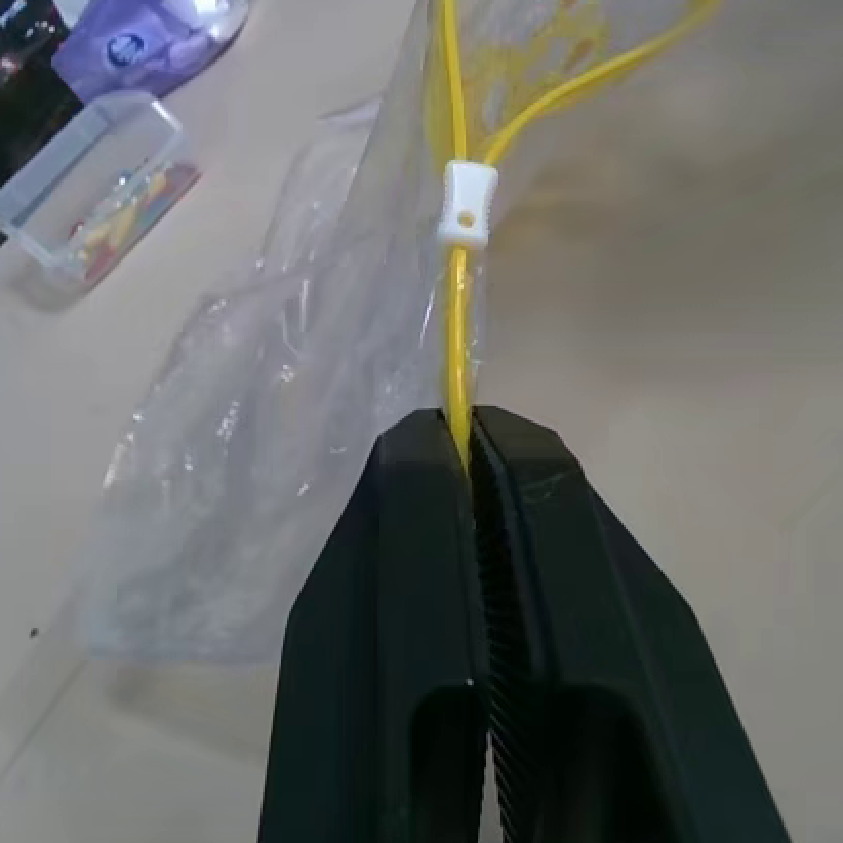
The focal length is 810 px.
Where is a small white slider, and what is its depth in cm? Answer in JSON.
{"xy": [468, 181], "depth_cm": 9.7}
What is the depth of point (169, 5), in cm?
54.4
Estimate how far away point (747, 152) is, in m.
0.197
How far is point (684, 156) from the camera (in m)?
0.208
